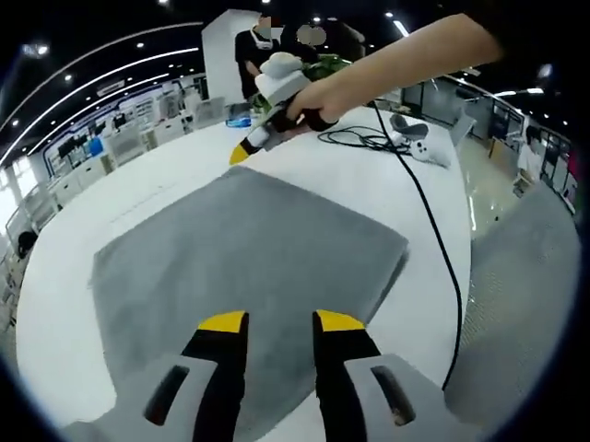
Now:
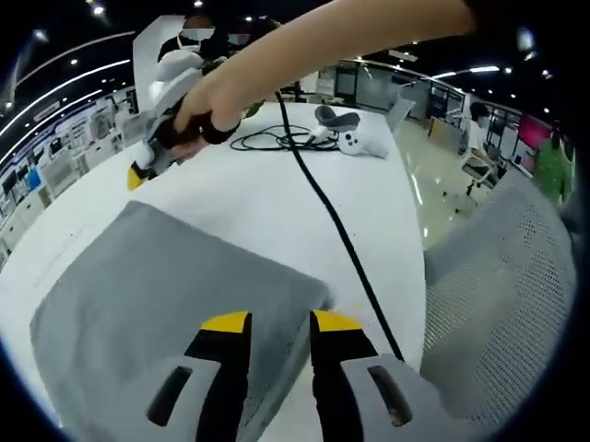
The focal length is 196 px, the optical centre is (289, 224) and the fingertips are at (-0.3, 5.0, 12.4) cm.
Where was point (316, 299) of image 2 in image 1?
[400, 250]
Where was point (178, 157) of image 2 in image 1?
[286, 138]
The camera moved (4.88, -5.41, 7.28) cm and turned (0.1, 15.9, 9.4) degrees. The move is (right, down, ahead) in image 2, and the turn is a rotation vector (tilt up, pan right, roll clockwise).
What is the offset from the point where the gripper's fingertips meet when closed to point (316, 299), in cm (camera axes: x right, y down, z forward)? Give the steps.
Same point in image 1: (400, 250)
Lens distortion: significant, but it mostly cancels in the depth
With the camera's turn undone = (400, 250) rotated by (-0.1, -15.9, -9.4) degrees = (339, 235)
Parallax in y = 235 - 299 = -64 px
Pixels from centre = 235 - 224 = 11 px
Depth = (focal length × move down - pixels from centre × move ahead) / parallax = (196 × (-5.41) - 11 × 7.28) / (-64) = (-1060.36 - 80.08) / (-64) = -1140.44 / (-64) = 17.8 cm
Right of the camera ≈ 2.6 cm
Down from the camera ≈ 7.3 cm
From the fingertips = (right, down, depth) - fingertips = (2.6, 7.3, 17.8) - (-0.3, 5.0, 12.4) = (2.9, 2.3, 5.4) cm
Is that point where the fingertips would close? no
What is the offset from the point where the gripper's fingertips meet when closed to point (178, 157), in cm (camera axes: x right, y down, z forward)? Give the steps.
Same point in image 1: (286, 138)
Lens distortion: too large to triangulate
Depth ≈ 20.3 cm
Right of the camera ≈ -13.7 cm
Down from the camera ≈ -8.3 cm
From the fingertips = (right, down, depth) - fingertips = (-13.7, -8.3, 20.3) - (-0.3, 5.0, 12.4) = (-13.4, -13.3, 7.9) cm
Is that point where the fingertips would close? no
